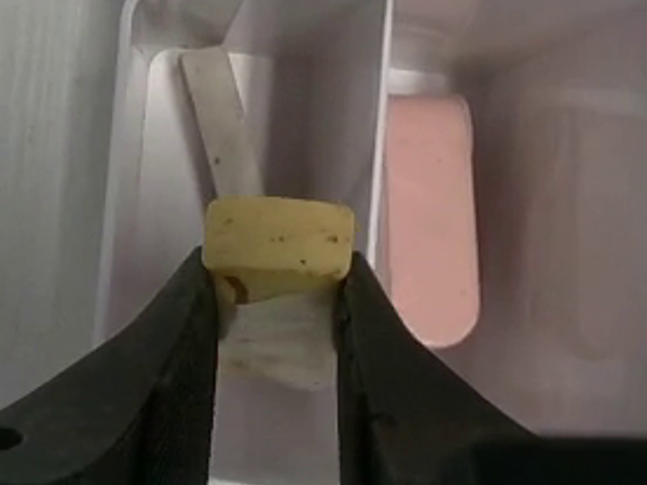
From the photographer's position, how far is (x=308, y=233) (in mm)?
133

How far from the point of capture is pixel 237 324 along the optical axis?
4.39 inches

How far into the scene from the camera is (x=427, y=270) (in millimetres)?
215

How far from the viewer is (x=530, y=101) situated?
21.9 centimetres

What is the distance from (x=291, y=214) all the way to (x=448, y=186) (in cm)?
9.2

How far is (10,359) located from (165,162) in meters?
0.066

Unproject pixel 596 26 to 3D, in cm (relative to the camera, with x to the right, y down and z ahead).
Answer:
(5.5, -4.4, 18.3)

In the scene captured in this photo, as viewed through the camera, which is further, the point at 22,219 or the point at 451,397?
the point at 22,219

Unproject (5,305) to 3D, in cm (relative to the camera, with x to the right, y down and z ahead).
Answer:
(-8.4, 1.6, 24.3)

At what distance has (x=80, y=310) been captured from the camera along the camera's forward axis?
9.67 inches

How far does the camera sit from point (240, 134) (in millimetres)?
245

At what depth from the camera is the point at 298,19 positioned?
0.654ft

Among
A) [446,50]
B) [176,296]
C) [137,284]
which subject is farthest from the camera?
[137,284]

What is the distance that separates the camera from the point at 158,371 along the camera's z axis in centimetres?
9.6

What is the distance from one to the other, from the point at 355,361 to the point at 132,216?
0.151m

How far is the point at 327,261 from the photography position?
0.433 feet

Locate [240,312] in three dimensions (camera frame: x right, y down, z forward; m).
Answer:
(-0.010, 0.009, 0.116)

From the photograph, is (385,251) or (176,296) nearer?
(176,296)

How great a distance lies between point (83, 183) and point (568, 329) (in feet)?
0.427

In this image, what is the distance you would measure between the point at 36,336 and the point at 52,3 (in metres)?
0.088

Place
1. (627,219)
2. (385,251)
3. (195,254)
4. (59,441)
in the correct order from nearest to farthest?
(59,441), (195,254), (627,219), (385,251)

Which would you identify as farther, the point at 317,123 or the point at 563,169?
the point at 317,123

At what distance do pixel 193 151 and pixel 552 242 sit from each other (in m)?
0.099
